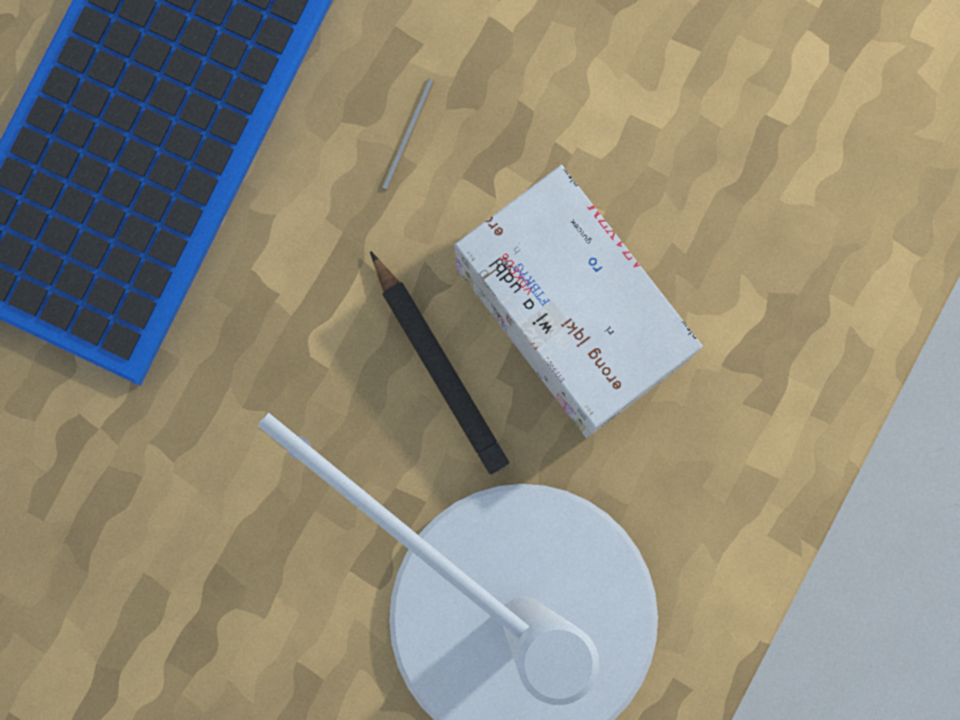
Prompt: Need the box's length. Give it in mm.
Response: 120 millimeters.

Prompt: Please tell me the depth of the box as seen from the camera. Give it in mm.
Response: 868 millimeters.

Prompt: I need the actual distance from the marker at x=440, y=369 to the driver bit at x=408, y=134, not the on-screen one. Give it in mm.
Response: 135 millimeters.

